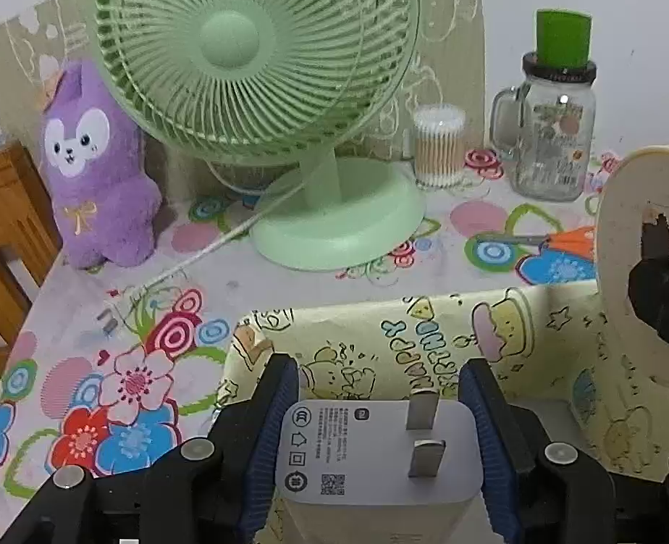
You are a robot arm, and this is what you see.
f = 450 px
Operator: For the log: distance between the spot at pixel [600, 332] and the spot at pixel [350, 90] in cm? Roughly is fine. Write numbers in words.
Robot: Twenty centimetres.
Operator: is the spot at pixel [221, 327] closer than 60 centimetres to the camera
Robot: Yes.
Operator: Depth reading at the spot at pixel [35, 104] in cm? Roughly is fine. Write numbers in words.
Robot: Forty-two centimetres.
